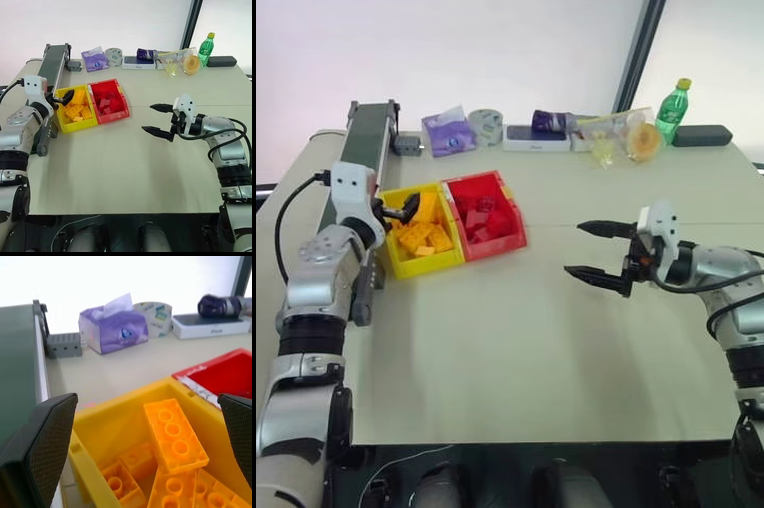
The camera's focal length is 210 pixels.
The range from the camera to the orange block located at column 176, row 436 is 16.2 centimeters.
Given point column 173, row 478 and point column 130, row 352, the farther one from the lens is point column 130, row 352.
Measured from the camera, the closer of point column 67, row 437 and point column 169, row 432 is point column 67, row 437.
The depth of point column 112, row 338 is 41.2 centimeters.
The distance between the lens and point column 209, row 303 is 50.0 centimeters.
